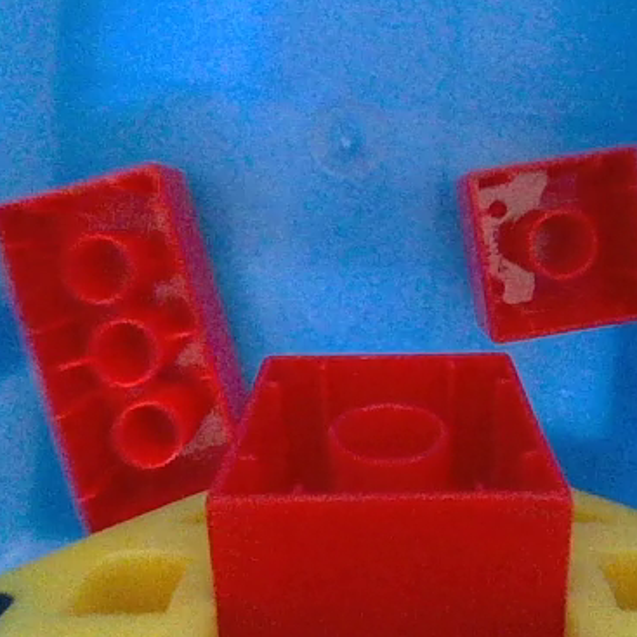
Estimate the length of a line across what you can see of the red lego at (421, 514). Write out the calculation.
True size ≈ 3.1 cm
Edge pixels: (209, 514), (571, 514)
Size in the image = 571 - 209 = 362 px
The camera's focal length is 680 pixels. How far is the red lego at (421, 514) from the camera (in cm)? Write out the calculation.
Depth = focal length * true size / size in the image = 680 * 3.1 / 362 = 5.8 cm
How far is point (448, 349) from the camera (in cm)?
14.8
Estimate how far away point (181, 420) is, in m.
0.128
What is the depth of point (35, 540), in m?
0.146
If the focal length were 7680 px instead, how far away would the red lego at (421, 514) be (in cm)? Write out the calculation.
Depth = focal length * true size / size in the image = 7680 * 3.1 / 362 = 65.8 cm
